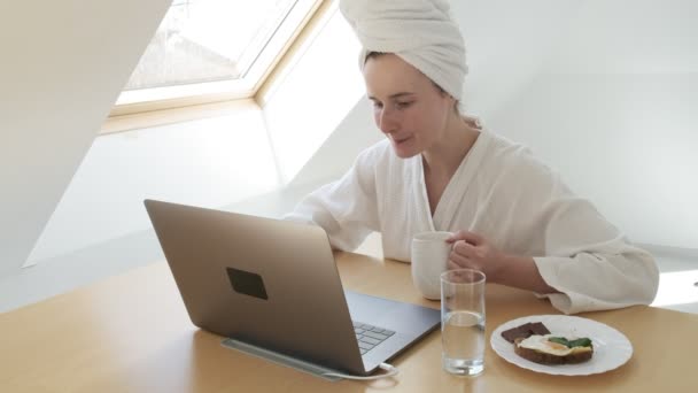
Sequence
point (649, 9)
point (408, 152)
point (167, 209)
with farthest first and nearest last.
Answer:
point (649, 9) > point (408, 152) > point (167, 209)

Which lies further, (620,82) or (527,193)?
(620,82)

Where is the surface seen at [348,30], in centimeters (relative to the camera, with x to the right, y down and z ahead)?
(0, -64, 296)

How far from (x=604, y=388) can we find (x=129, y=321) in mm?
863

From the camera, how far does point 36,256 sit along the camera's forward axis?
2438 millimetres

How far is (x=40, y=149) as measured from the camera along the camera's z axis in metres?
2.08

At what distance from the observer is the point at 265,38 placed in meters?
3.16

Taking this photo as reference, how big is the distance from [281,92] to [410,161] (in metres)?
1.66

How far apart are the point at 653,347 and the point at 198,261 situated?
0.74 meters

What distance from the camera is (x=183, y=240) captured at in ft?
4.24

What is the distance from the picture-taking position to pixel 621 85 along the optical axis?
3846 millimetres

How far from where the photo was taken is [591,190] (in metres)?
4.14

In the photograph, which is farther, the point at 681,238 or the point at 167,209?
the point at 681,238

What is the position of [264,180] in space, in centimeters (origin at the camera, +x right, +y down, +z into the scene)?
(-37, -7, 339)

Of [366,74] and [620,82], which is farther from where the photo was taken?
[620,82]

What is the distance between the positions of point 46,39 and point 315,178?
1934mm

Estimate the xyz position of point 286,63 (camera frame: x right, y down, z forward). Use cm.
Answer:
(-26, -55, 320)

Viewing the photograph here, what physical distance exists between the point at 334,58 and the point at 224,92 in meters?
0.48

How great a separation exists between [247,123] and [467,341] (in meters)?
2.26

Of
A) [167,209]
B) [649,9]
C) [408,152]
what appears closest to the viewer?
[167,209]

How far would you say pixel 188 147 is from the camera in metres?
2.91

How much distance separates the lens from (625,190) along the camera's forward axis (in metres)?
4.00

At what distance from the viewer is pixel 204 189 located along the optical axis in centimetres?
302
